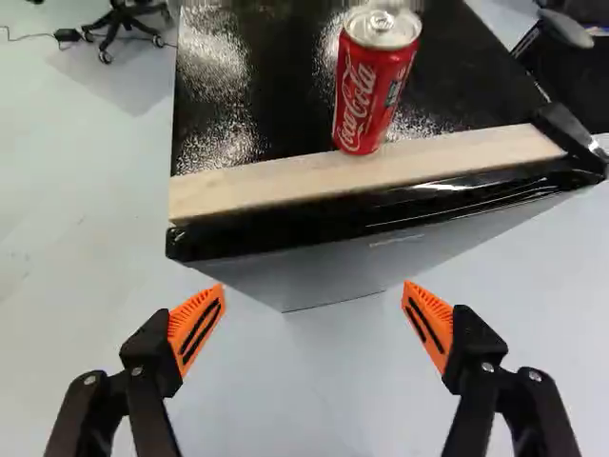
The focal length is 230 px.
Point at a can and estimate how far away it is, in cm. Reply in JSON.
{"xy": [376, 87], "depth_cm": 17.0}
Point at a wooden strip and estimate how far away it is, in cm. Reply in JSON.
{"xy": [256, 186], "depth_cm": 22.3}
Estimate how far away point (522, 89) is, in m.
0.285
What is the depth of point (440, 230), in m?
0.268
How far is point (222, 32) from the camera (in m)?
0.319
